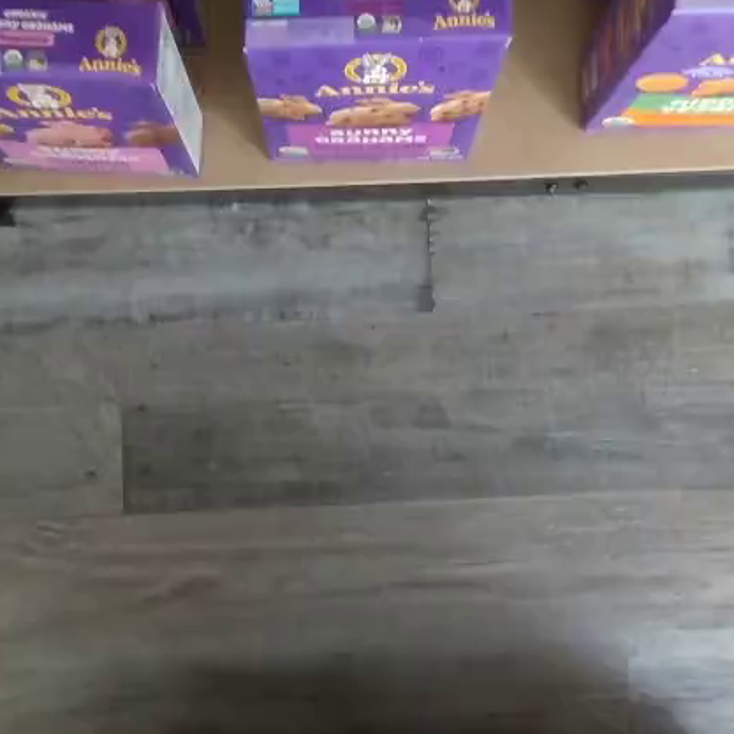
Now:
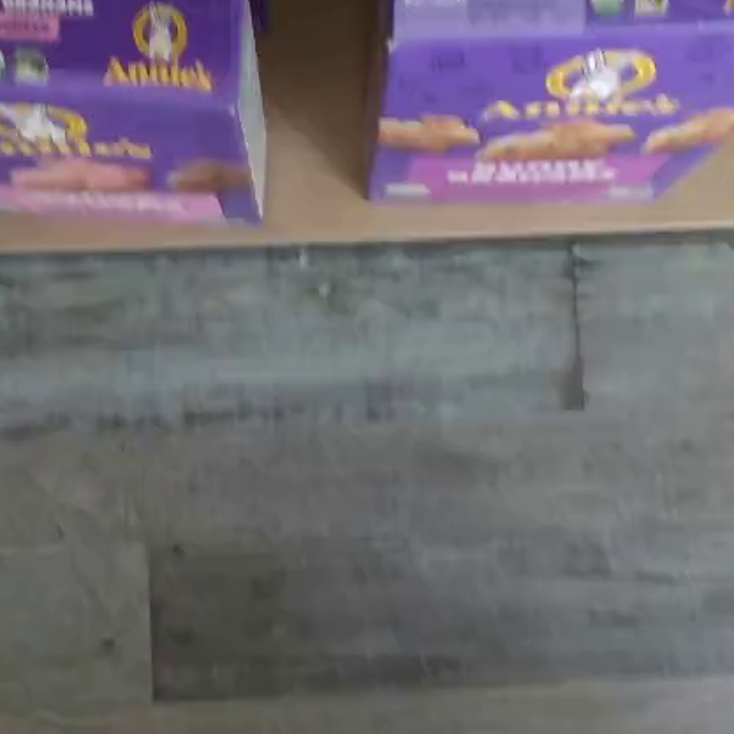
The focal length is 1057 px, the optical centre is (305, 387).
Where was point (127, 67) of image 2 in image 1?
[92, 62]
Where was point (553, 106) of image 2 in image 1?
[357, 89]
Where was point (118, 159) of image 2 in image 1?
[92, 120]
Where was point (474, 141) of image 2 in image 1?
[320, 113]
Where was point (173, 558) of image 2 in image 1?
[139, 415]
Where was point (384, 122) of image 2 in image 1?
[260, 100]
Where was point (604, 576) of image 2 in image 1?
[444, 427]
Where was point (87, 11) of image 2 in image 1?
[70, 31]
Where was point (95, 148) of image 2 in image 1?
[77, 113]
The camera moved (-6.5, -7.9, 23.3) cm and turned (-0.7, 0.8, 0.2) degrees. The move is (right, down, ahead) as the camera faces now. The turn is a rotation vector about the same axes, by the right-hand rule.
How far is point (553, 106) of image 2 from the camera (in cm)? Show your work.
In image 1: (357, 89)
Lens distortion: small
With the camera's turn undone = (357, 89) rotated by (0.7, -0.8, -0.2) degrees = (341, 75)
Parallax in x = 341 − 553 = -212 px
Pixels from centre = 341 − 305 = 36 px
Depth = (focal length × move right − pixels from centre × move ahead) ÷ parallax = (1057 × (-6.5) − 36 × 23.3) ÷ (-212) = (-6870.5 − 838.8) ÷ (-212) = -7709.3 ÷ (-212) = 36.4 cm
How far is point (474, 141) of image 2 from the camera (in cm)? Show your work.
In image 1: (320, 113)
Lens distortion: small
With the camera's turn undone = (320, 113) rotated by (0.7, -0.8, -0.2) degrees = (304, 99)
Parallax in x = 304 − 474 = -170 px
Pixels from centre = 304 − 305 = -1 px
Depth = (focal length × move right − pixels from centre × move ahead) ÷ parallax = (1057 × (-6.5) − (-1) × 23.3) ÷ (-170) = (-6870.5 − (-23.3)) ÷ (-170) = -6847.2 ÷ (-170) = 40.3 cm
